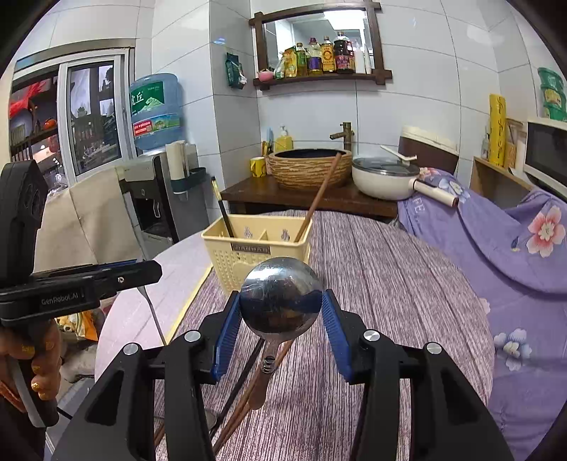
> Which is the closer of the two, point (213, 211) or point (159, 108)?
Point (159, 108).
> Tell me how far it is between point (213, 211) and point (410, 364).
Approximately 1.199 m.
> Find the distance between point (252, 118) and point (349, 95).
Approximately 0.567 m.
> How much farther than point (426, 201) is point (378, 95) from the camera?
Approximately 0.231 m.
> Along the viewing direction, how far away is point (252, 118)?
Approximately 1.133 m.
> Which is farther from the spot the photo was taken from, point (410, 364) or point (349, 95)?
Point (349, 95).
